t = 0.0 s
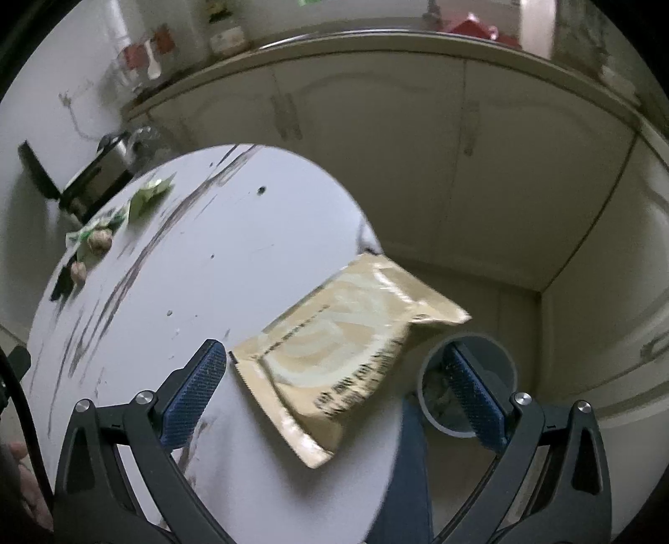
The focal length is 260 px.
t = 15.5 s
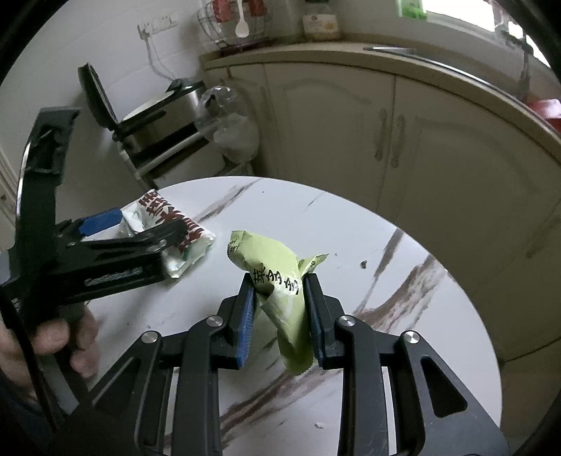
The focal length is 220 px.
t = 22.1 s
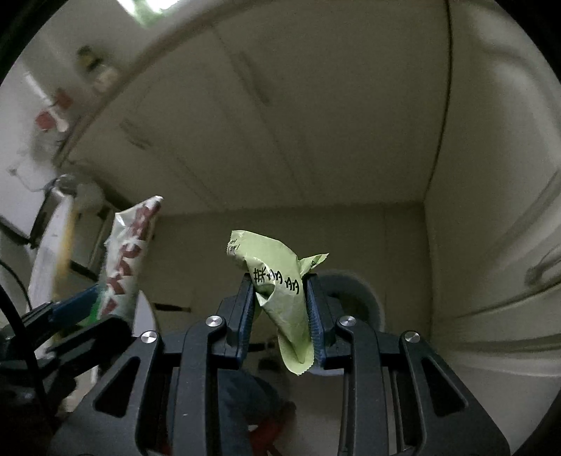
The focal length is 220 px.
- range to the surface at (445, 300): 16 inches
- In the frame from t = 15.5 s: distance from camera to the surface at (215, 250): 7 inches
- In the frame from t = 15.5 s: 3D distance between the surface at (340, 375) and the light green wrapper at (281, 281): 3 inches
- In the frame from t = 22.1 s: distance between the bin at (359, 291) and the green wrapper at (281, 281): 19 inches
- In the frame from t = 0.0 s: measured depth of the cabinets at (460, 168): 20 inches
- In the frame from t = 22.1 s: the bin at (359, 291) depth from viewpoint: 20 inches
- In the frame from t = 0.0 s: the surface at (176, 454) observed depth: 4 inches
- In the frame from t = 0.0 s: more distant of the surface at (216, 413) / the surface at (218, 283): The surface at (218, 283)
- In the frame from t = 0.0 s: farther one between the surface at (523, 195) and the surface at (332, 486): The surface at (523, 195)
